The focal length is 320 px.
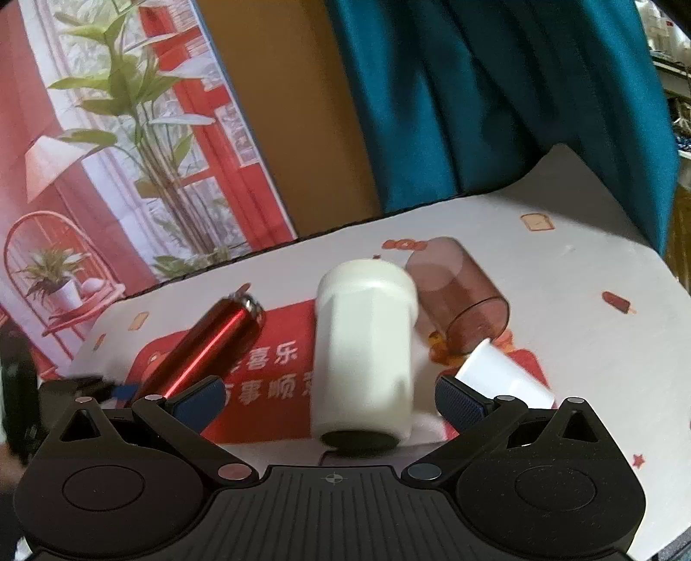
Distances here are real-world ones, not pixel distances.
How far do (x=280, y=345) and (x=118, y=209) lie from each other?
60.4 centimetres

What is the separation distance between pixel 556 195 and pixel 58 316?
1.297 meters

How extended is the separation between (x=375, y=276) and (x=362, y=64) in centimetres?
28.8

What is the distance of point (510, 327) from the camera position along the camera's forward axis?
0.271m

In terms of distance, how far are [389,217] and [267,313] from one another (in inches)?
9.50

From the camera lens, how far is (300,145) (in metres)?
0.535

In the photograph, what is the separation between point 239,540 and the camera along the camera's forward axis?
3.8cm

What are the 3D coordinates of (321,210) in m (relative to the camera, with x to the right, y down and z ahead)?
(-0.029, -0.184, 0.633)

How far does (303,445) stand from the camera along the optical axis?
0.829 feet

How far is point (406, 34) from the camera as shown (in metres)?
0.279

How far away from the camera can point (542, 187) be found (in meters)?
0.393

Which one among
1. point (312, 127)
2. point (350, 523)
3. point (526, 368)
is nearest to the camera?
point (350, 523)

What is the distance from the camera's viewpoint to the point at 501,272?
1.065 ft

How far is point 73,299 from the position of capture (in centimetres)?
73.6

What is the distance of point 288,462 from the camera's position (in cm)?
24.5

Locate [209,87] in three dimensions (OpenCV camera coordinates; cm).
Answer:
(-25.9, -43.8, 51.6)

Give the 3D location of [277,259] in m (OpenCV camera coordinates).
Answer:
(-0.092, -0.066, 0.496)

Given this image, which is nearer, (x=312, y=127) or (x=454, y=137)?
(x=454, y=137)

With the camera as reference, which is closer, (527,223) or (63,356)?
(527,223)

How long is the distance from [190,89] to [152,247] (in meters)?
0.397

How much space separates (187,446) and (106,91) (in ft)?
2.524

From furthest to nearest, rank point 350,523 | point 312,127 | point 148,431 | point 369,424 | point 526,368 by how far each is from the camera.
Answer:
point 312,127 > point 526,368 > point 369,424 > point 148,431 > point 350,523

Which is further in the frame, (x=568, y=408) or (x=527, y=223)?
(x=527, y=223)
